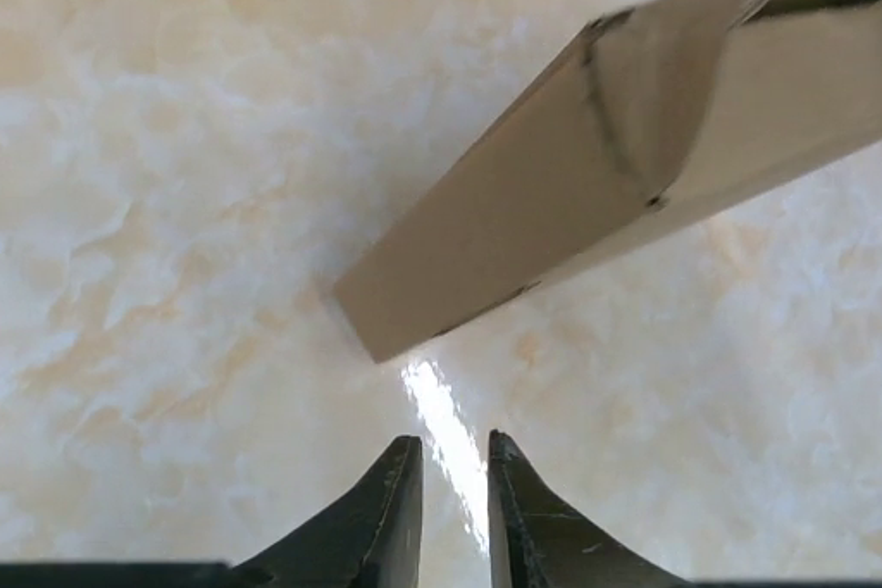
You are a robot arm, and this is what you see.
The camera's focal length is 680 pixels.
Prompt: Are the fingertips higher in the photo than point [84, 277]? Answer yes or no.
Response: No.

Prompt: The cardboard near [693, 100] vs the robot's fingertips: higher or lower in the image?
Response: Higher.

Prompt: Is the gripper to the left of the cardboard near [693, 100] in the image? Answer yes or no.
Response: Yes.

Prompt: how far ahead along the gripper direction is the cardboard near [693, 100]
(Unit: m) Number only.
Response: 0.027

